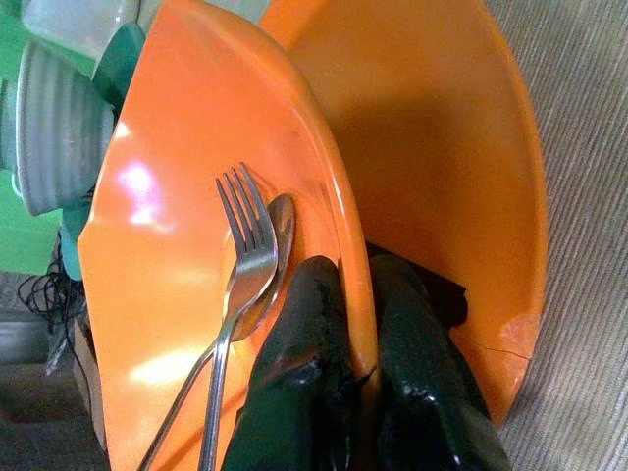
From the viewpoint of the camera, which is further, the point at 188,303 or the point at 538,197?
the point at 188,303

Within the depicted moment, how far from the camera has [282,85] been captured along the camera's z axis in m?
0.080

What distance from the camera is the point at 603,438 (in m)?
0.094

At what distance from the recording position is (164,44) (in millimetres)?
148

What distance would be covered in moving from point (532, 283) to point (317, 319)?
69 mm

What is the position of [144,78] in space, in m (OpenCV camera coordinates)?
(-0.072, -0.065, 0.168)

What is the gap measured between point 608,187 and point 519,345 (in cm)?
4.6

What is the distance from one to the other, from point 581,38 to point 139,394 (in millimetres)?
222

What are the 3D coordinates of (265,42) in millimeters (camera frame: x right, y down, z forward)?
(-11, -43, 91)

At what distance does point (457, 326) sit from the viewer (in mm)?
108

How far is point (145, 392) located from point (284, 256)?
4.20 inches

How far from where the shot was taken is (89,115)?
33.2cm

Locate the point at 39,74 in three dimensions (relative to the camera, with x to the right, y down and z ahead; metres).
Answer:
(-0.209, -0.119, 0.301)

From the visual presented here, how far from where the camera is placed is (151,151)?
193 mm

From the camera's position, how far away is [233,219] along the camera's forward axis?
17.5 cm

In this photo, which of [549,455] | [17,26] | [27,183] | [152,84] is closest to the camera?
[549,455]

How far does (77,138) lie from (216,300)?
8.61 inches

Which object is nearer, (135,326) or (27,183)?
(135,326)

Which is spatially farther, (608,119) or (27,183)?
(27,183)

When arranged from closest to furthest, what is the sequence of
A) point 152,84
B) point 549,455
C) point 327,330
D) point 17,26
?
point 327,330
point 549,455
point 152,84
point 17,26

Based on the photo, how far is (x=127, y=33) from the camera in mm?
342

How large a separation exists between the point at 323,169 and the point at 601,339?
0.082 m

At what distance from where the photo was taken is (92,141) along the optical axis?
0.336 m
